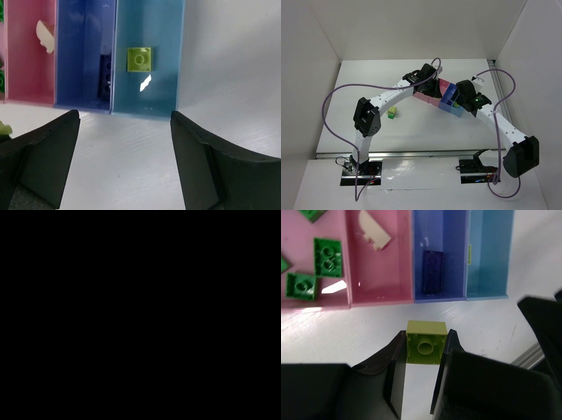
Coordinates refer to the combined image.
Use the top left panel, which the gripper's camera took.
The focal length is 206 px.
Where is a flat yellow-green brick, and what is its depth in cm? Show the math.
Position in the image: (139, 59)
Opposite edges: (139, 47), (139, 72)
Size in the image = 72 - 47 = 25 px
Physical size ≈ 3.2 cm
Distance from the camera = focal length × physical size / size in the image = 206 × 3.2 / 25 = 26.4 cm
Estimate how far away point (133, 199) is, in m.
0.314
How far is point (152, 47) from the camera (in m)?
0.287
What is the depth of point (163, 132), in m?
0.295
